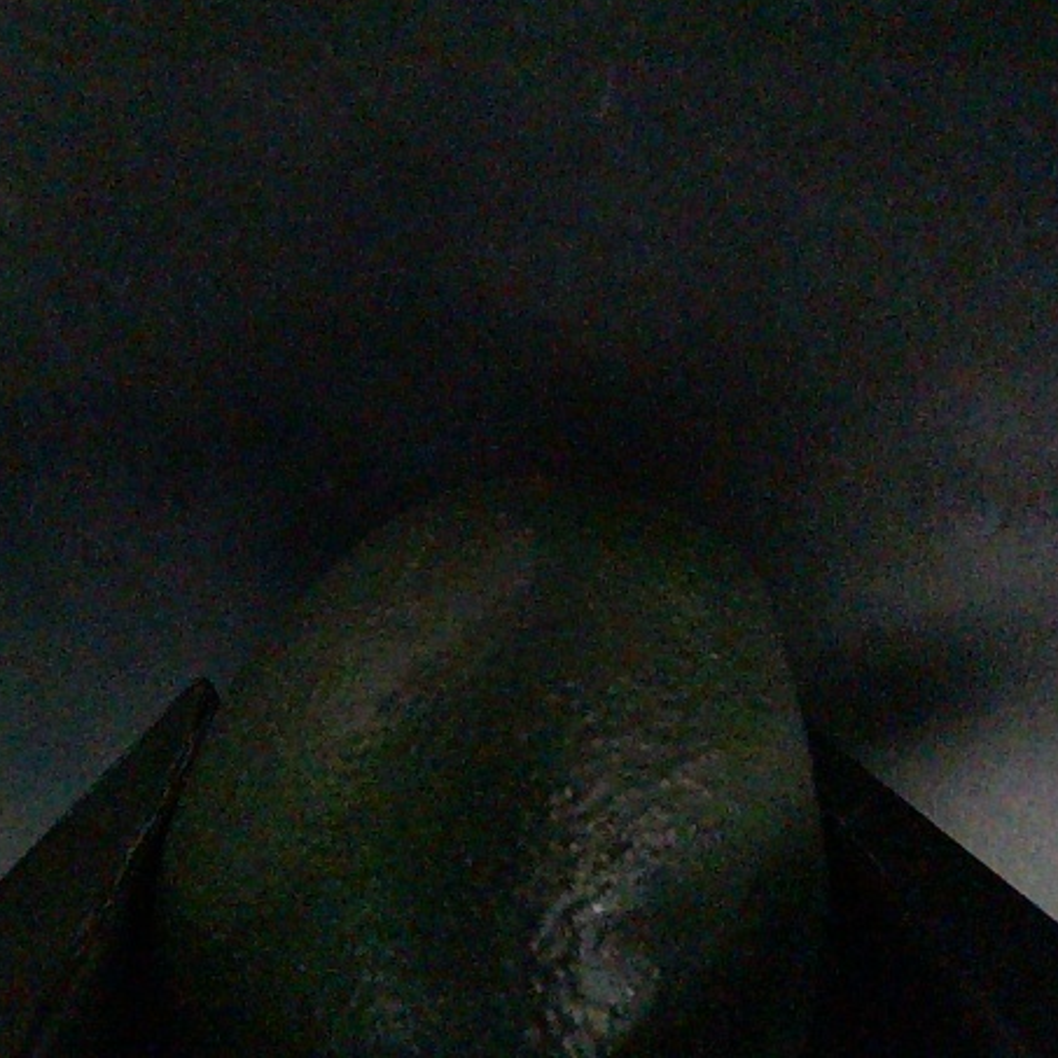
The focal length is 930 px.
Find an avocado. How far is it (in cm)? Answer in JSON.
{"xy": [514, 804], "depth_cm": 6.1}
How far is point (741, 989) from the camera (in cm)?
6.4
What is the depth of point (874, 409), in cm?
10.4
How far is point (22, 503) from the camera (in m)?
0.133
